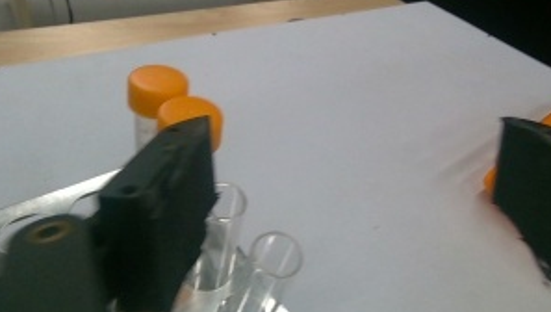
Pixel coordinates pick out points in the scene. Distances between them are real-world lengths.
Based on this photo, what's the distance between point <151, 168> and point <537, 309>?
26.8 cm

How far do you reckon point <392, 64> is from point <351, 299>?
31.1 cm

What's the z-distance of point <399, 12> from the camera?
59.1 cm

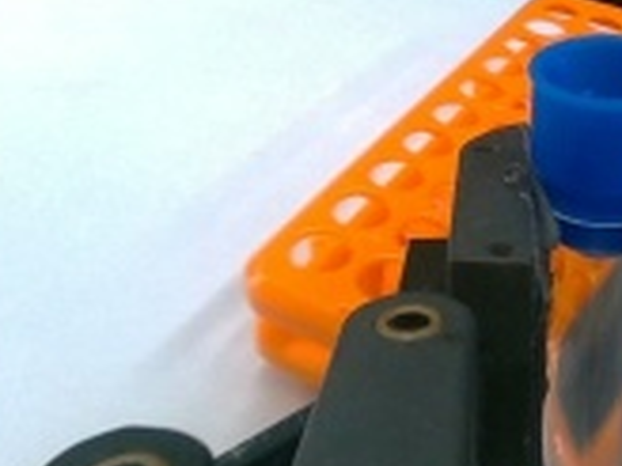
Based on this photo, what's the distance between point <324, 9> and point <354, 217>?
24.0 cm

How far do you reckon point <536, 304> is from point <51, 312>?
24.9 cm

What's the z-distance of point <301, 384> from the camera?
27.3 cm

